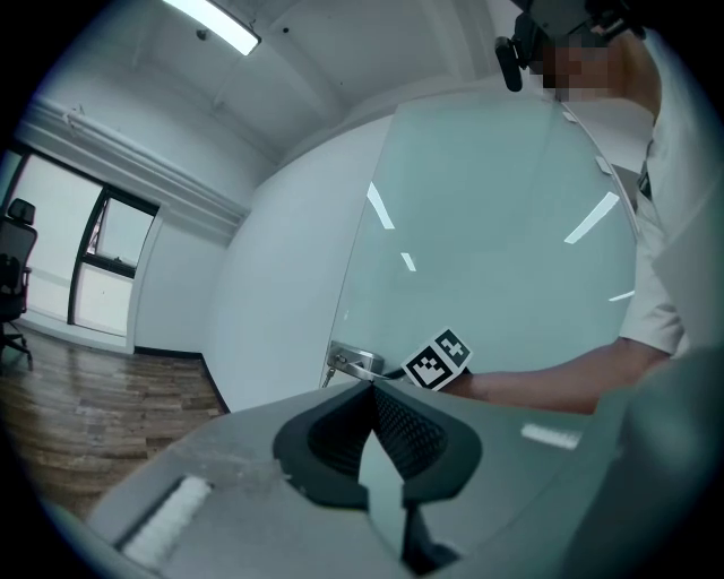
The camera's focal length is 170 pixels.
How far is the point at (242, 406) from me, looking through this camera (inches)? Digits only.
32.6
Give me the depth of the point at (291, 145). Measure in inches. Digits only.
74.3
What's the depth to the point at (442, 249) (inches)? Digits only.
15.9
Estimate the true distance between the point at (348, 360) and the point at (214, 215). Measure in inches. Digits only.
94.5
